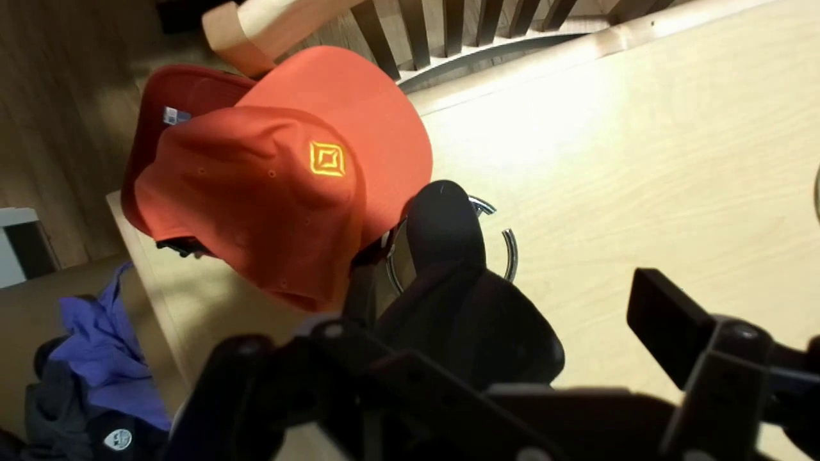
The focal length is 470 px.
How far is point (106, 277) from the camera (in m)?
0.85
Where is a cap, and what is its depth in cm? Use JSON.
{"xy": [280, 178], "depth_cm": 37.9}
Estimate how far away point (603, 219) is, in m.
0.47
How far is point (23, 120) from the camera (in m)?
1.26
